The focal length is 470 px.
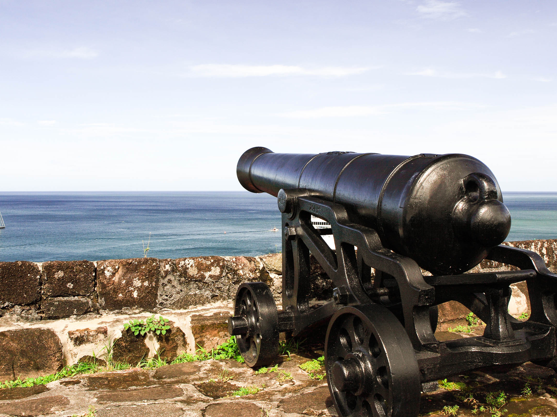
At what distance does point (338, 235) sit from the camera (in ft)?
9.22

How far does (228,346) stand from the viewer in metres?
3.84

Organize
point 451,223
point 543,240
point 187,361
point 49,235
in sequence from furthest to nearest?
point 49,235
point 543,240
point 187,361
point 451,223

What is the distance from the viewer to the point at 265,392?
3.06m

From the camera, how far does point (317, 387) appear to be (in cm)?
311

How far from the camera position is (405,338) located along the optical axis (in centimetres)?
221

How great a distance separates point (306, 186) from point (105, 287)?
186 cm

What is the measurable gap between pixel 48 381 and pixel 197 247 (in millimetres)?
46650

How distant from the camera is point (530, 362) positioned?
3111mm

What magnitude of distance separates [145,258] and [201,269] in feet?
1.62

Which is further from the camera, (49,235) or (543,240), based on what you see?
(49,235)

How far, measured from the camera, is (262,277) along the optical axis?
14.3ft

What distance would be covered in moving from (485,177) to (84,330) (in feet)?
9.77

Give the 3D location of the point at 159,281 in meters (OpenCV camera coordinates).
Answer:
(-1.03, 0.64, 4.08)

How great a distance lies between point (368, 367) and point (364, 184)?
104cm

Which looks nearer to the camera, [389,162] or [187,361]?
[389,162]

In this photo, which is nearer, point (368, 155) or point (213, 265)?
point (368, 155)

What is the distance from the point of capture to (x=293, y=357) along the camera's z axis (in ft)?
12.4

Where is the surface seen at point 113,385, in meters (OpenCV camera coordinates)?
(-1.10, 1.18, 3.15)

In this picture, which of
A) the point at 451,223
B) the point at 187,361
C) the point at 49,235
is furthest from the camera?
the point at 49,235

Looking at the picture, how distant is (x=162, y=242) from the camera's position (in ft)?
180

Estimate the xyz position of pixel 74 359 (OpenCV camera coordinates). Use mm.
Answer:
(-1528, 1134, 3532)

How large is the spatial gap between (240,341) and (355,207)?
5.08ft
